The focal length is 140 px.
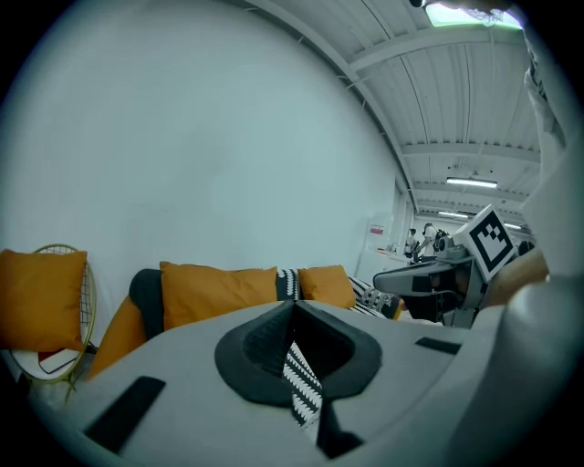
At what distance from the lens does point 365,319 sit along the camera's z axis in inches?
2.86

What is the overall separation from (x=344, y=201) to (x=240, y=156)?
990 mm

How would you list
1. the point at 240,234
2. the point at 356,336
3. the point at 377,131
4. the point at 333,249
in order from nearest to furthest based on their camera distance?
1. the point at 356,336
2. the point at 240,234
3. the point at 333,249
4. the point at 377,131

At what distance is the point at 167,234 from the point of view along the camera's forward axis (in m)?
0.50

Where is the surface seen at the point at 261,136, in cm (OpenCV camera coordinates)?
(-18.6, -55.9, 70.1)

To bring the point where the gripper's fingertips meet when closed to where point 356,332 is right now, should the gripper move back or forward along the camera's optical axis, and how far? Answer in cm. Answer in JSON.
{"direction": "back", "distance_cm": 5.0}

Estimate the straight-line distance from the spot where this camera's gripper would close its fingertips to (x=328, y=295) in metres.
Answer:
0.85

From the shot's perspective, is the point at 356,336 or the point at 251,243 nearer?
the point at 356,336

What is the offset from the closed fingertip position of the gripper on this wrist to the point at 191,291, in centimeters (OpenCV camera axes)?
(-38.2, 16.5, 30.6)

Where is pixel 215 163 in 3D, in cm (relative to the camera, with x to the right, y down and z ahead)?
(-38.0, -33.5, 58.6)

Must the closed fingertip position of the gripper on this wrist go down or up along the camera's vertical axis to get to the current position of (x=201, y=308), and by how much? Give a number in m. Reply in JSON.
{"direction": "down", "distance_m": 0.231}

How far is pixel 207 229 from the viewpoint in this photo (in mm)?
612

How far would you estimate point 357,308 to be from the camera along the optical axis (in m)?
0.95

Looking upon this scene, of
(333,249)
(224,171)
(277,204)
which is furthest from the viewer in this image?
(333,249)

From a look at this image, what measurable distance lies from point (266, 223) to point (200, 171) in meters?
0.45

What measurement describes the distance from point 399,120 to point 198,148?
2665mm

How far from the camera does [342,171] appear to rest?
47.26 inches

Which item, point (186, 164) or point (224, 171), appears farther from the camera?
point (224, 171)

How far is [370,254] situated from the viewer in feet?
5.16

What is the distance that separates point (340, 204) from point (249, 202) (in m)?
0.85

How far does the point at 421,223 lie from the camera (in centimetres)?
441.2

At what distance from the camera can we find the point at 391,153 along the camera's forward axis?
2.17m

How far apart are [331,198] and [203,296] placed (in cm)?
110.7

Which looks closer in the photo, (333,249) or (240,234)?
(240,234)

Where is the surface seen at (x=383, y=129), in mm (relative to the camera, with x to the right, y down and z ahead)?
(1452, -1662, 1683)

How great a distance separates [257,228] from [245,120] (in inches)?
24.52

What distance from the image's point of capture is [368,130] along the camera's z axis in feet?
4.88
